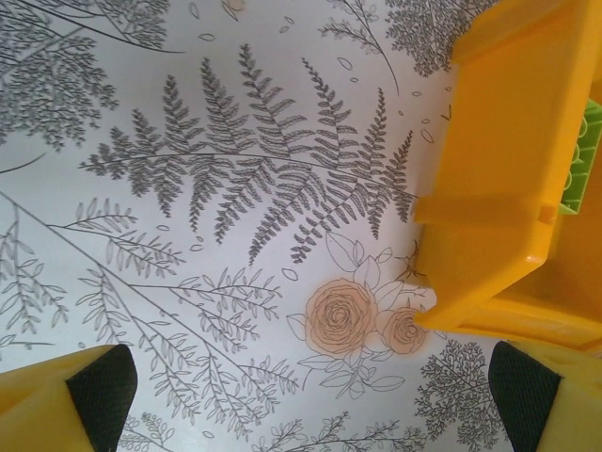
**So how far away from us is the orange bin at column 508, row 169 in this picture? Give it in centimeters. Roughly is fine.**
15

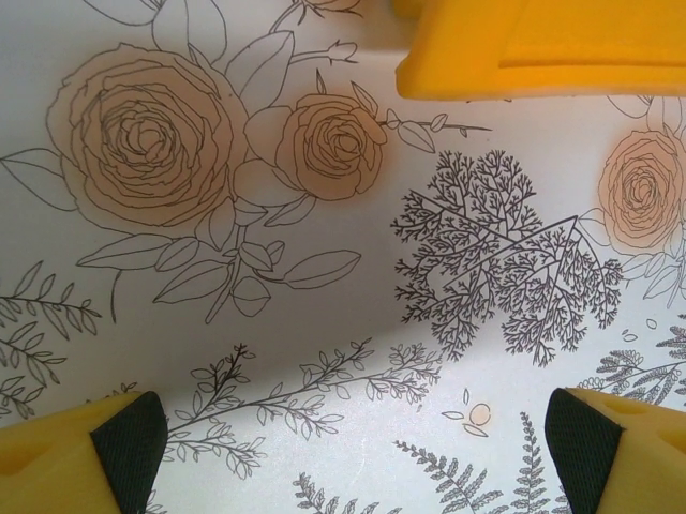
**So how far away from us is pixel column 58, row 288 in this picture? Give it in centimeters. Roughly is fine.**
9

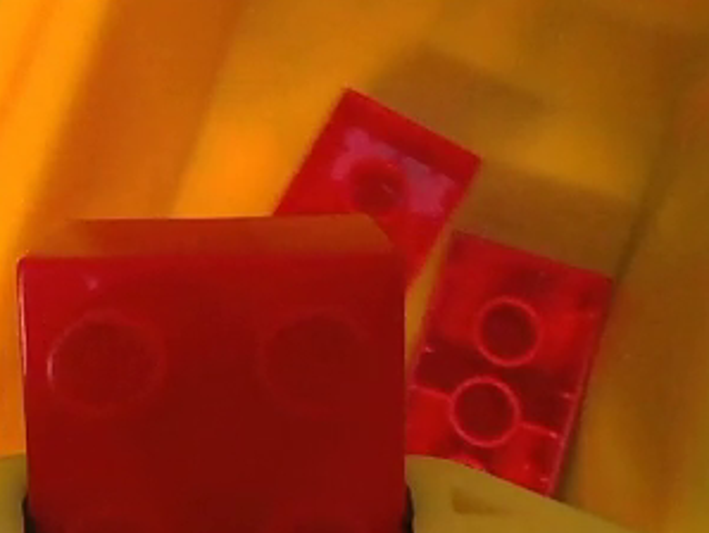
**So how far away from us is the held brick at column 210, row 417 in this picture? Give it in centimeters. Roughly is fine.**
8

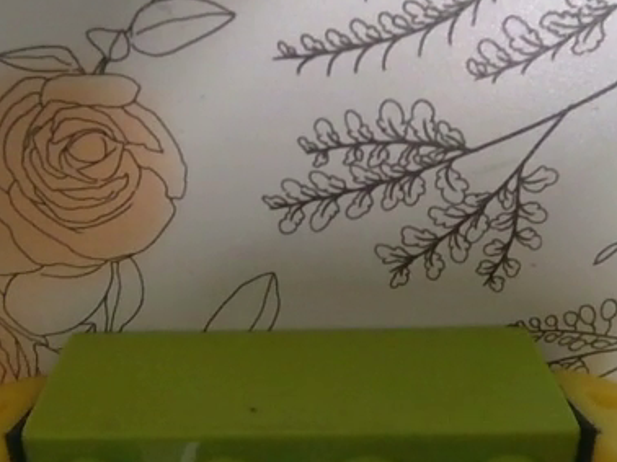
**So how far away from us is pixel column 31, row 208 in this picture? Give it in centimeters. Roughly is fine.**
8

